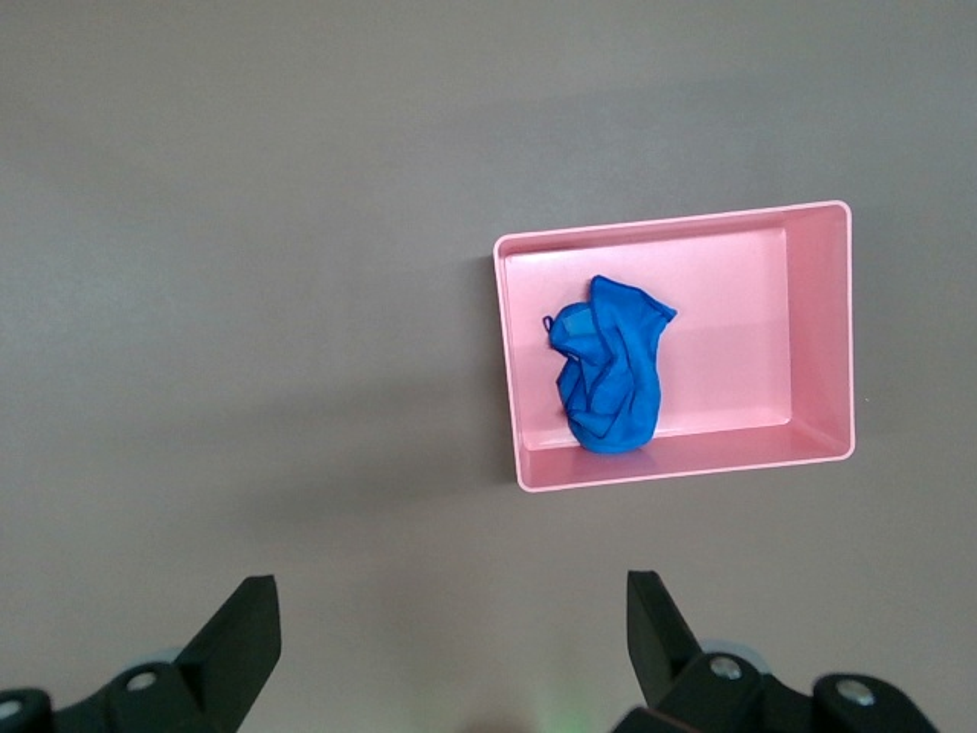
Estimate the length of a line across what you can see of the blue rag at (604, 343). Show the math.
True span: about 17.7 cm
Edge pixels: (587, 447), (615, 283)
Span in pixels = sqrt((615 - 587)^2 + (447 - 283)^2) = 166 px
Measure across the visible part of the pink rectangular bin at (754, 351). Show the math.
True span: about 33.6 cm
Edge pixels: (507, 364), (851, 329)
Span in pixels = sqrt((851 - 507)^2 + (364 - 329)^2) = 346 px
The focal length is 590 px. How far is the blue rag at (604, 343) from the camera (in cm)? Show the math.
Depth = focal length * true span / span in pixels = 590 * 17.7 / 166 = 62.9 cm
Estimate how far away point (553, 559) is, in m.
0.681
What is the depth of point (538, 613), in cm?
69.2
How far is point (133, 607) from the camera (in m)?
0.695
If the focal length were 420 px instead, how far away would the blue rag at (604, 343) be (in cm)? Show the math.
Depth = focal length * true span / span in pixels = 420 * 17.7 / 166 = 44.8 cm
